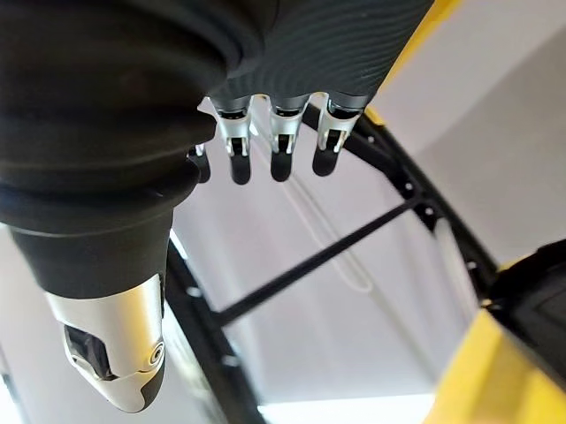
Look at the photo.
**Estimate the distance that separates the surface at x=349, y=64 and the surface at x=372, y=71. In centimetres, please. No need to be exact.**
Best guess: 1 cm.

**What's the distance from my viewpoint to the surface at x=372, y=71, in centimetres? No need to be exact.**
Depth: 9 cm.

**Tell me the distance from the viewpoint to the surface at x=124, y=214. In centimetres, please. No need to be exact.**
It's 6 cm away.

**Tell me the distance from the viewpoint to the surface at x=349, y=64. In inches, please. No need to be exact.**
Roughly 3 in from the viewpoint.

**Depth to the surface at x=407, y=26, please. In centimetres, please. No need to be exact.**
Approximately 7 cm.

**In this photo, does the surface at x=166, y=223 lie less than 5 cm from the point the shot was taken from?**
nope

